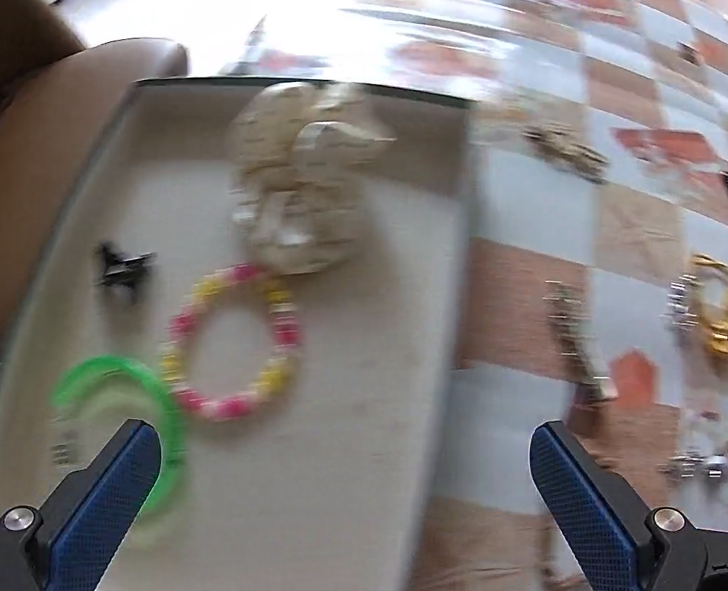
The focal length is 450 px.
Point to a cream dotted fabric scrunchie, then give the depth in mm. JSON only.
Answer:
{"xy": [300, 192], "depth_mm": 202}

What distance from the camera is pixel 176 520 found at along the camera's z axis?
17.1cm

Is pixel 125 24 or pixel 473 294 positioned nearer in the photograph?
pixel 473 294

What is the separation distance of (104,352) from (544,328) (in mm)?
221

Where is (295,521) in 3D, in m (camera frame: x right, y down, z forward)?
(-0.028, 0.097, 0.172)

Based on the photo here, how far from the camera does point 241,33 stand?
1.159 m

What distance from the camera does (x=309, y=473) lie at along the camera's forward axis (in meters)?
0.180

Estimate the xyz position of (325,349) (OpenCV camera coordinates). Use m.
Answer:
(-0.017, 0.025, 0.200)

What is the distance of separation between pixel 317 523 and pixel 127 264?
6.09 inches

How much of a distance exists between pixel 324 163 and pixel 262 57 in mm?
155

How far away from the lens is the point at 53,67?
50.3 centimetres

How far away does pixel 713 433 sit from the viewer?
0.578 ft

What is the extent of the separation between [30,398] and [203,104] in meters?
0.200

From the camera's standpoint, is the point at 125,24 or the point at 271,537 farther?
the point at 125,24

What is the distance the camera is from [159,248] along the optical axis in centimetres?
22.3

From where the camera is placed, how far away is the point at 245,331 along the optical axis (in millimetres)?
203

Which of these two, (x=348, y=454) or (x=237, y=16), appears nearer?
(x=348, y=454)

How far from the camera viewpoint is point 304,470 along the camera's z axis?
0.180 meters

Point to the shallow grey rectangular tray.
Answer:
(449, 307)
